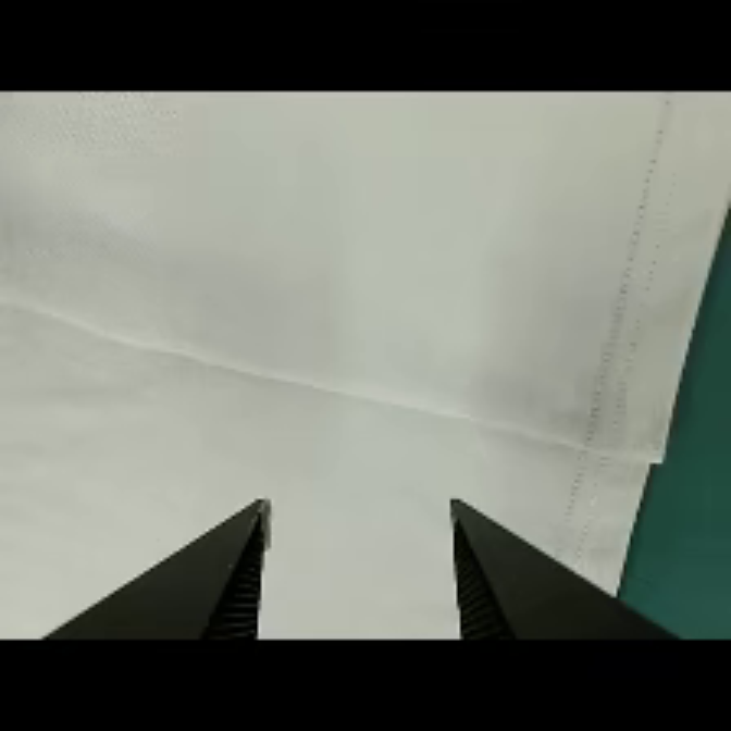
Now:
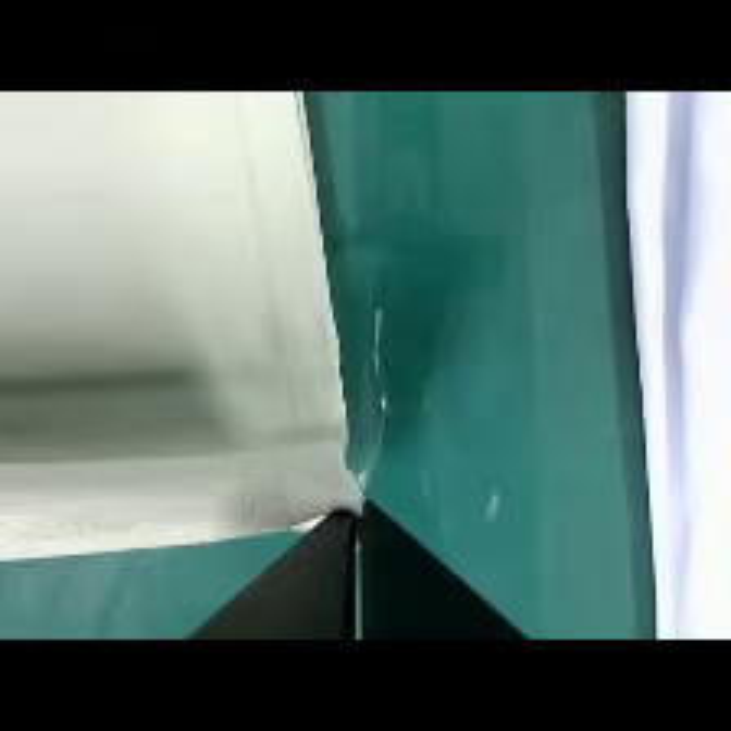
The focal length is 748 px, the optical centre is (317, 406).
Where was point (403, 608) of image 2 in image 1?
on the gripper
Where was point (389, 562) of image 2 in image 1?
on the gripper
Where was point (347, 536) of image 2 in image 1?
on the gripper
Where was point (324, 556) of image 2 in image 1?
on the gripper
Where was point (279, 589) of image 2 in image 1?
on the gripper
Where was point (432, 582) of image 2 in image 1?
on the gripper
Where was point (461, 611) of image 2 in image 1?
on the gripper
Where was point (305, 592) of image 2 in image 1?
on the gripper
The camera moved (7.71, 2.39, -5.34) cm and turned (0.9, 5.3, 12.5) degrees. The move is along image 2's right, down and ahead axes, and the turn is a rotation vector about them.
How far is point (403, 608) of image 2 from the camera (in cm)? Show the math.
Same point in image 1: it moves with the camera, so can't triangulate
Estimated depth ≈ 11.4 cm
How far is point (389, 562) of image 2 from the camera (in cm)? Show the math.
Same point in image 1: it moves with the camera, so can't triangulate
Estimated depth ≈ 13.2 cm
